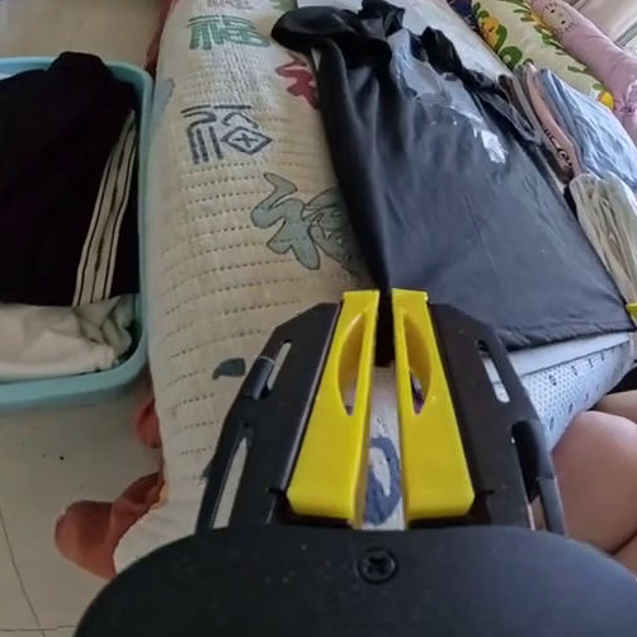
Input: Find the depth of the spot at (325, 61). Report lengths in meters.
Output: Estimated at 0.356 m.
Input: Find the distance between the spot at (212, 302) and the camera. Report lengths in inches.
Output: It's about 8.9 in away.
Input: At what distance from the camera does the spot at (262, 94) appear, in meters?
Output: Depth: 0.317 m.
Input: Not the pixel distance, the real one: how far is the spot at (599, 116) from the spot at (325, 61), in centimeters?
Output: About 100.6 cm apart.
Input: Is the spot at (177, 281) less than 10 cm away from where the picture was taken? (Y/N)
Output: N
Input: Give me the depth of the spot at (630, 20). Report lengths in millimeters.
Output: 1153 mm, roughly.
